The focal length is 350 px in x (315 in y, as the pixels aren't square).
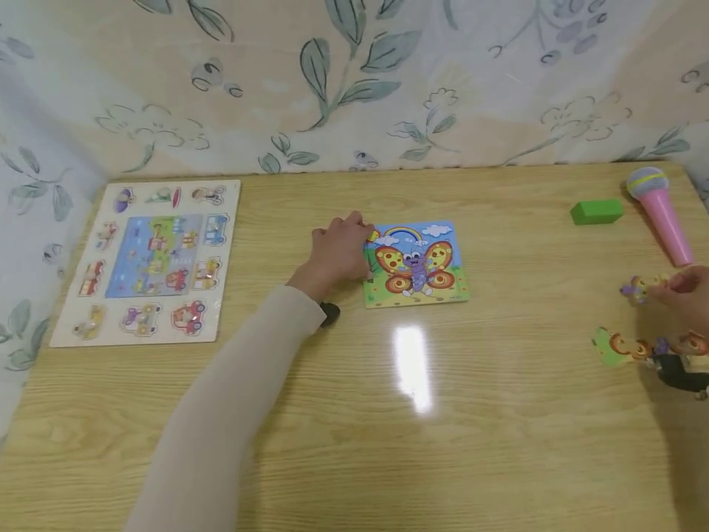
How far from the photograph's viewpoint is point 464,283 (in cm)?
49.4

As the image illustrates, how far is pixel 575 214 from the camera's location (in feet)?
1.722

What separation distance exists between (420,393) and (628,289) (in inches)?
13.44

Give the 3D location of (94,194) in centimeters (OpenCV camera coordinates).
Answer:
(-43.7, -13.4, 61.4)

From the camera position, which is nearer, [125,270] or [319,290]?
[319,290]

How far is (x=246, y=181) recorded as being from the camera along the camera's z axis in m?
0.609

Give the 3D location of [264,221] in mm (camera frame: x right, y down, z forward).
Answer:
(-142, -77, 560)

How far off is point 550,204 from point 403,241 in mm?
259

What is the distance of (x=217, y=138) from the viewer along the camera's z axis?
0.526m

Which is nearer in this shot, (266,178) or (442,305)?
(442,305)

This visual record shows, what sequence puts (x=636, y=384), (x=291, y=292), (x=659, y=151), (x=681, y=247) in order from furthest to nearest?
(x=659, y=151), (x=681, y=247), (x=636, y=384), (x=291, y=292)

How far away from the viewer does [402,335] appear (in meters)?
0.467

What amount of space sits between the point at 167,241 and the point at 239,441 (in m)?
0.383

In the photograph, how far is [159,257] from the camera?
54.3 centimetres

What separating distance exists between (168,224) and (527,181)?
59.9 centimetres

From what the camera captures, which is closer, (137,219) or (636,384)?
(636,384)

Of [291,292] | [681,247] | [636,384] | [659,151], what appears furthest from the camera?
[659,151]

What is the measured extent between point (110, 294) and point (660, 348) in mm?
767

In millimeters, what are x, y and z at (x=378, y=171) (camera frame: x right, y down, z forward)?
(43, -183, 605)

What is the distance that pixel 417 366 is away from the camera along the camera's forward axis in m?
0.450

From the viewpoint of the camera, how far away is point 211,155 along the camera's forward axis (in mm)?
567

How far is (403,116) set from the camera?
1.580 feet

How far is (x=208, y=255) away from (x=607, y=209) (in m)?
0.615
